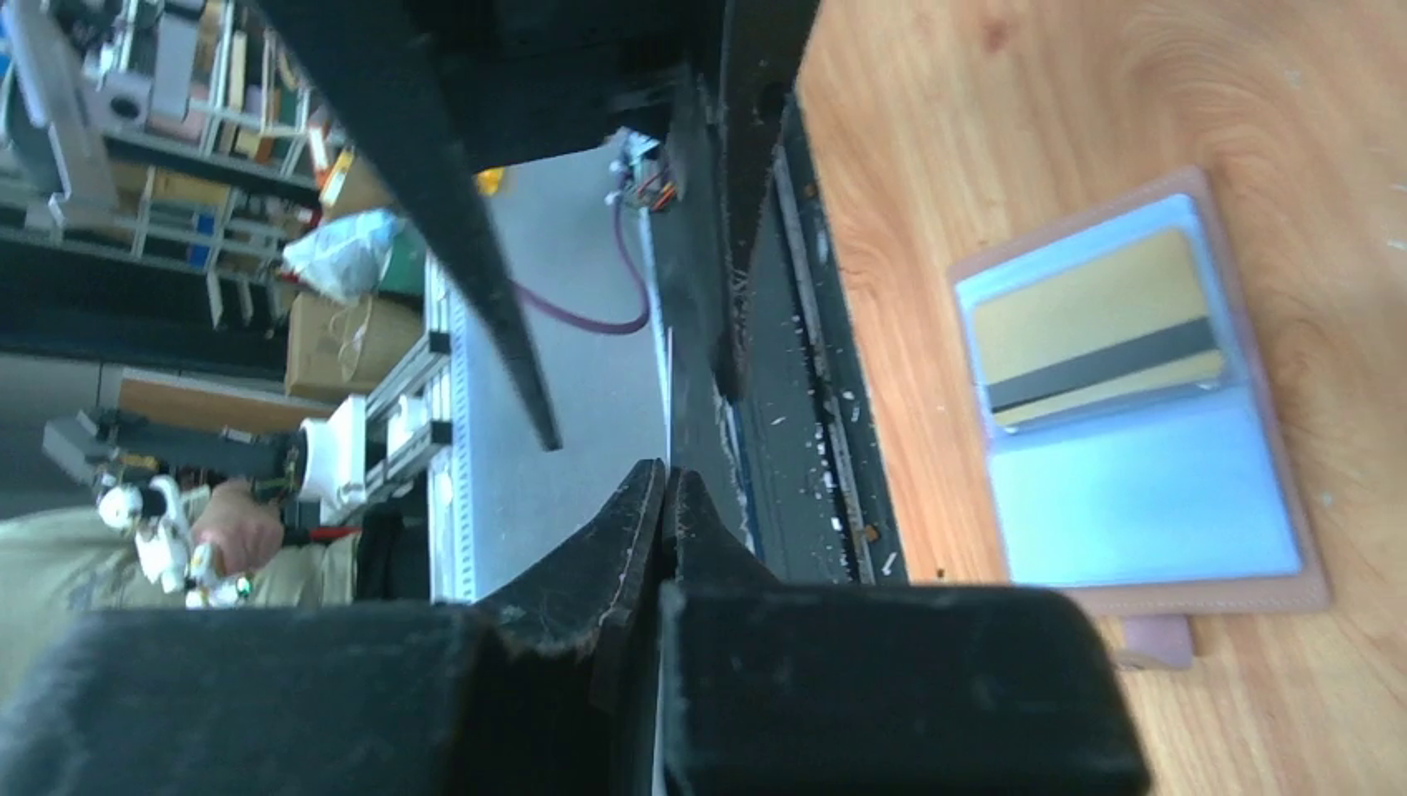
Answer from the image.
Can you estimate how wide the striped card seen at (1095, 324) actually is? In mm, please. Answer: 53
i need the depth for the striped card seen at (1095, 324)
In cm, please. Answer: 27.5
